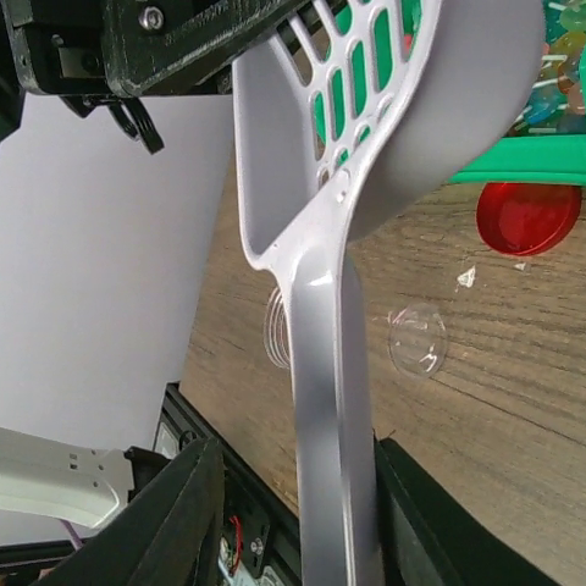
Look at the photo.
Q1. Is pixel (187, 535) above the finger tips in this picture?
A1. No

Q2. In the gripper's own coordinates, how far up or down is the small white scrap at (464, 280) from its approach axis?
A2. 6.6 cm down

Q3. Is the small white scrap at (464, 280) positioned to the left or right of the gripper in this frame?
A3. Right

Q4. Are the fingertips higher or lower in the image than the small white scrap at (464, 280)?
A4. Lower

